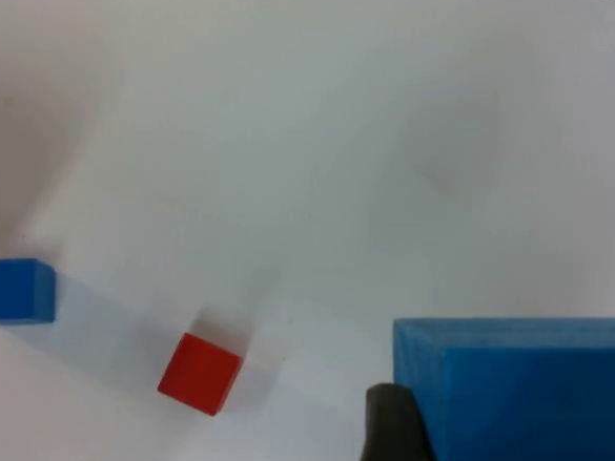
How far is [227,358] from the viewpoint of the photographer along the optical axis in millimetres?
295

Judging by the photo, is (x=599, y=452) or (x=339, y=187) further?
(x=339, y=187)

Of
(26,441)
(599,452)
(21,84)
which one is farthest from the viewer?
(21,84)

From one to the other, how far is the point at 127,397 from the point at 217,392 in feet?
0.175

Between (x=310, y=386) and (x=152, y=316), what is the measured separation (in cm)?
8.8

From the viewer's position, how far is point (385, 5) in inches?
14.44

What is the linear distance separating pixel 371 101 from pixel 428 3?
0.219 feet

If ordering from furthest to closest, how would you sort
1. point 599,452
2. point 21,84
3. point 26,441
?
1. point 21,84
2. point 26,441
3. point 599,452

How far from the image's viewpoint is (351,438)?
1.037 feet

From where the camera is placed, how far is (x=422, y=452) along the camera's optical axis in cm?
9.0

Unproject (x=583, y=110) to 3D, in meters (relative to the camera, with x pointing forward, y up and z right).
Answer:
(0.359, 0.066, 0.152)

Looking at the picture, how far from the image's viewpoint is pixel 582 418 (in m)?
0.091

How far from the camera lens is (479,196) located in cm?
34.6

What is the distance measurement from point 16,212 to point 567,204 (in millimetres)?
289

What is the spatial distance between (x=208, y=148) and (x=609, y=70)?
0.741ft

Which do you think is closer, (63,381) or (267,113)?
(63,381)

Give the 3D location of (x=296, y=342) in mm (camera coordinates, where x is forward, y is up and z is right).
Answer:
(325, -58, -5)

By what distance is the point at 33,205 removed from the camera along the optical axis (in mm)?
334

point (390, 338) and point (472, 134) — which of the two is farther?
point (472, 134)

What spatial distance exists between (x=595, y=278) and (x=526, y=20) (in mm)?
149

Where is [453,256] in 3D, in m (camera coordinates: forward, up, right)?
(0.338, -0.014, 0.077)

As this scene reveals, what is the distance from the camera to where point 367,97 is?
13.98 inches

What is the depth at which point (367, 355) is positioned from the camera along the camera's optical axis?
0.325 meters
